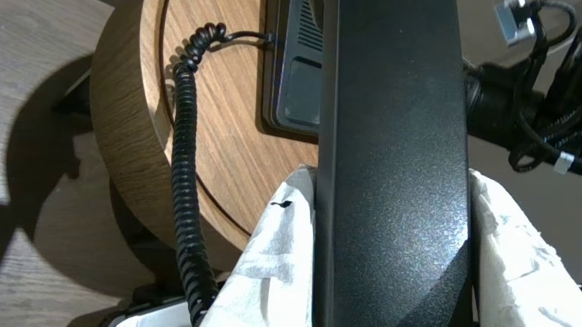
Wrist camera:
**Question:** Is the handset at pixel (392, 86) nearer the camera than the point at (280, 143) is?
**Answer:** yep

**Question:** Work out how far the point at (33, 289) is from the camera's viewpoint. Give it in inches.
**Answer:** 33.5

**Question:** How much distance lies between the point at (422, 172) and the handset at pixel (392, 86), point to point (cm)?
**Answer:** 2.2

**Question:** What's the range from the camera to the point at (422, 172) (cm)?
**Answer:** 10.2

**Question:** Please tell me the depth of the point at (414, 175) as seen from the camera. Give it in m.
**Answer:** 0.101

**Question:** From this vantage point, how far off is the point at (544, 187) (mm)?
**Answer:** 966

